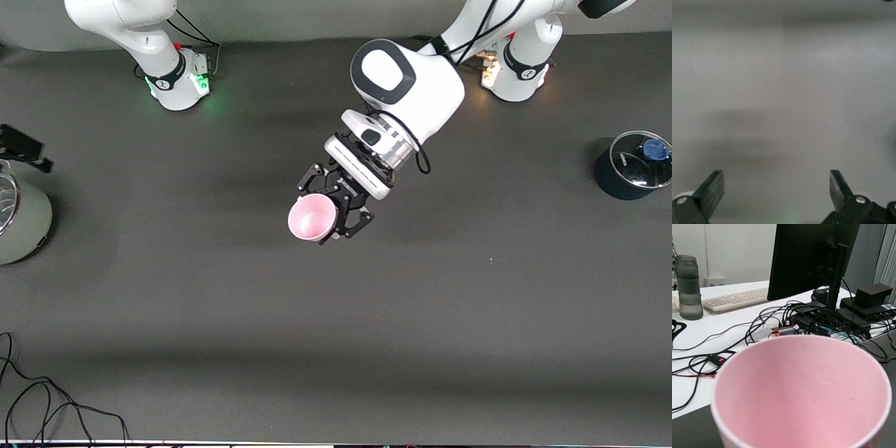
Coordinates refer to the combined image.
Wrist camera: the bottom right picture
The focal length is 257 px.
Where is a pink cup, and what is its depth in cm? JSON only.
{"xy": [801, 421], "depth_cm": 15.8}
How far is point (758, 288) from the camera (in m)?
1.28
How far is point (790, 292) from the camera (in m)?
0.90
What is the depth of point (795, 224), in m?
0.75
